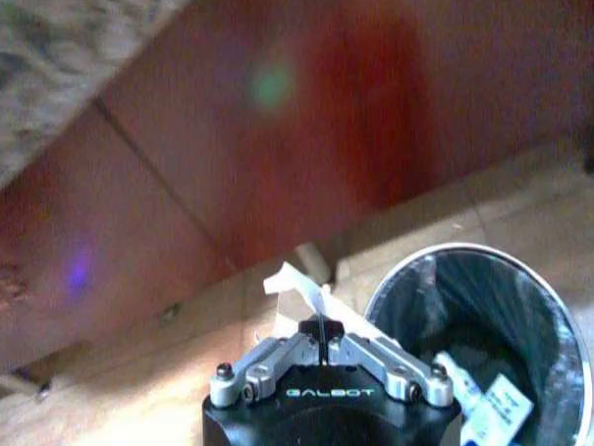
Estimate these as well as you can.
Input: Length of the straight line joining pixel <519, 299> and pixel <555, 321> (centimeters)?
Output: About 4.4 cm, straight-line.
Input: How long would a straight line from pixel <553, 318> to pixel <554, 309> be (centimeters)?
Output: approx 1.1 cm
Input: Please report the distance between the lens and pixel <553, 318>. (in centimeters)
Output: Its depth is about 34.6 cm.
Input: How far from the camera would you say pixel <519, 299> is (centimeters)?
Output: 38.6 cm, roughly.
